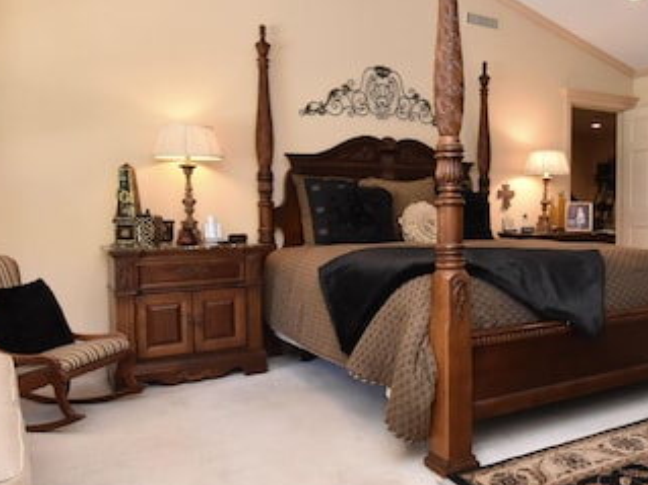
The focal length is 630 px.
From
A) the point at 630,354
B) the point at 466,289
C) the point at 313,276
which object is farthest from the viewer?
the point at 313,276

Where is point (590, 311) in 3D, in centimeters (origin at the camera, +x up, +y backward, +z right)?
(-32, -275, 123)

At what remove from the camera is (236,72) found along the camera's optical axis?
4.61 meters

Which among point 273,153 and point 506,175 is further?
point 506,175

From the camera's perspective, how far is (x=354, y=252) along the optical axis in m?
3.37

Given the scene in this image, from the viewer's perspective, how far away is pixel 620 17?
17.1 feet

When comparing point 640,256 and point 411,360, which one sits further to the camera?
point 640,256

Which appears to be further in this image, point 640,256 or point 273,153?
point 273,153

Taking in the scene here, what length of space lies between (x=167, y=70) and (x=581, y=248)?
294cm

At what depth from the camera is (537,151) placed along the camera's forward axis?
5635mm

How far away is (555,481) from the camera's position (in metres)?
2.31

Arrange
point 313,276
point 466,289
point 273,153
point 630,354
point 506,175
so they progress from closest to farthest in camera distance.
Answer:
point 466,289
point 630,354
point 313,276
point 273,153
point 506,175

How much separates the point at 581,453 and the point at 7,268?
9.98 ft

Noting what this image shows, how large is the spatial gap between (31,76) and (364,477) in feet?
10.5

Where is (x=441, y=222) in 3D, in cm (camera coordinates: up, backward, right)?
(8, -248, 48)

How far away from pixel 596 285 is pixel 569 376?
0.45 meters

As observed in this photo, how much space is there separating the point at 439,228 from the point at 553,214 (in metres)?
3.61

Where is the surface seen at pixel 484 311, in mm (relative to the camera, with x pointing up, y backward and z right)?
(-297, -2641, 696)

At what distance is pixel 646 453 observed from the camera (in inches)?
98.4

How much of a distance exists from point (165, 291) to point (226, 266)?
1.25 feet

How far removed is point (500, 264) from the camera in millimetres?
2770

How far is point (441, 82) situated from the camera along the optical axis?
96.7 inches

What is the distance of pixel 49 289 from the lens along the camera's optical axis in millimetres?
3916
